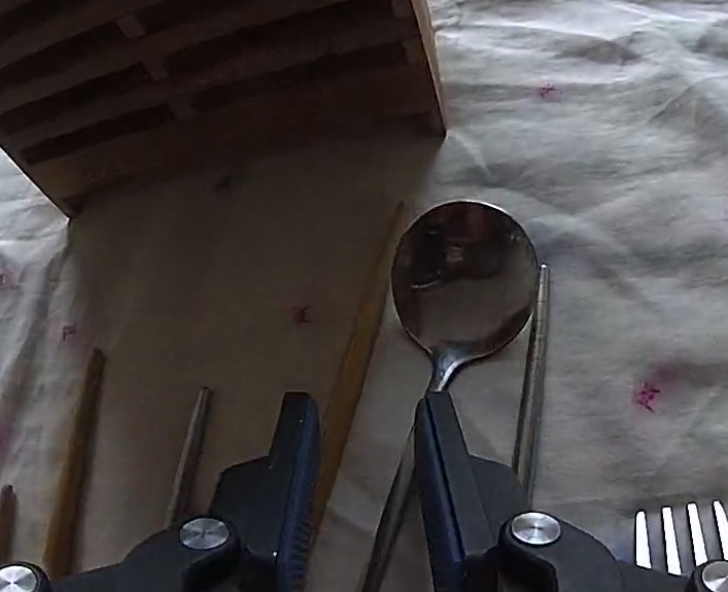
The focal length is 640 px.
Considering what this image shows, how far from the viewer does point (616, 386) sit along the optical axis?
127 mm

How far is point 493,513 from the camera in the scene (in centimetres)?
8.8

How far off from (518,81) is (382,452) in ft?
0.387

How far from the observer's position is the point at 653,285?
13.6 centimetres

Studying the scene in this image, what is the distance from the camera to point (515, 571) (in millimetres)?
78

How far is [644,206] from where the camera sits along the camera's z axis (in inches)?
5.78

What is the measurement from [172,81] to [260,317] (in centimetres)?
7.1

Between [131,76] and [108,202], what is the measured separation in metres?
0.057

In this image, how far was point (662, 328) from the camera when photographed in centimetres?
13.0

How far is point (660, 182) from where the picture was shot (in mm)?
149

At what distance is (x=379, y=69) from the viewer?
0.163 m

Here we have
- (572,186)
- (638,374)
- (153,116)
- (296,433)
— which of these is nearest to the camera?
(296,433)

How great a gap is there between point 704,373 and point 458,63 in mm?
126

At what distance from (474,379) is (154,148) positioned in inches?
4.79

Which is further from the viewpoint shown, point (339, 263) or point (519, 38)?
point (519, 38)

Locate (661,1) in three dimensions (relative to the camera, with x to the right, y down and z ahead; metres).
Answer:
(0.103, -0.099, 0.184)

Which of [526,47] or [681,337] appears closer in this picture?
[681,337]

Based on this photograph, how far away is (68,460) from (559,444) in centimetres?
12.3

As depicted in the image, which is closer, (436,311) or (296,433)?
(296,433)

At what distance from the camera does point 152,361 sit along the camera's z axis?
165 millimetres

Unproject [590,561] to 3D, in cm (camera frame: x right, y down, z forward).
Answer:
(2.9, 3.5, 7.5)

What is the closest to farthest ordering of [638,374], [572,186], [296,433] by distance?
[296,433] < [638,374] < [572,186]

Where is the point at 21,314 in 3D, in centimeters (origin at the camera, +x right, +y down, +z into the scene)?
(-11.4, 0.8, 19.1)
